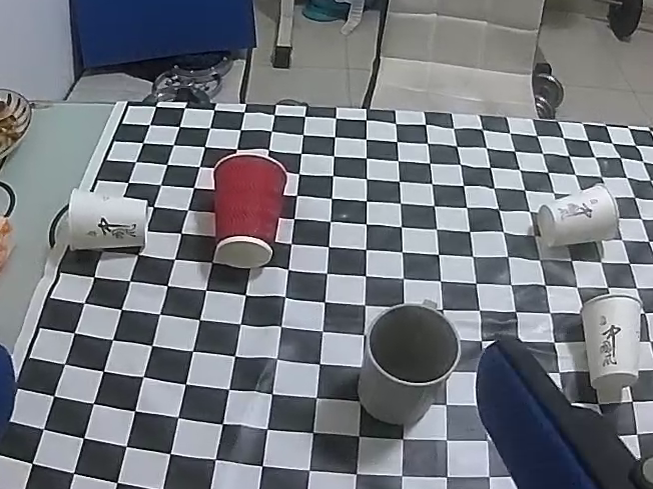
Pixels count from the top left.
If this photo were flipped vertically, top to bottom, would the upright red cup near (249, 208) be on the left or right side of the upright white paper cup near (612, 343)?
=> left
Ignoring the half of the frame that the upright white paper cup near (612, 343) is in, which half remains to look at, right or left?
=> left
